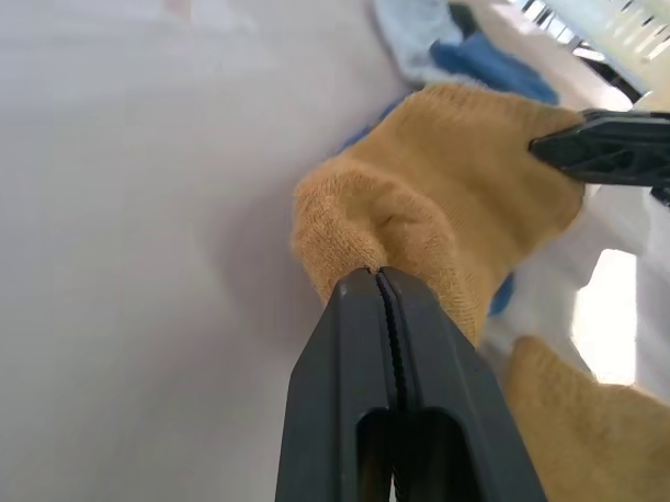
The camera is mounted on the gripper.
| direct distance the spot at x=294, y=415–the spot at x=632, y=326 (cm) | 24.1 |
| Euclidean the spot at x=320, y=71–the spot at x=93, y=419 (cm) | 20.3 |
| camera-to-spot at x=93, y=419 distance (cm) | 10.0 |
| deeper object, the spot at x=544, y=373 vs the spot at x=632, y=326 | spot at x=632, y=326 |
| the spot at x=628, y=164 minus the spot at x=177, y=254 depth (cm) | 5.4 |
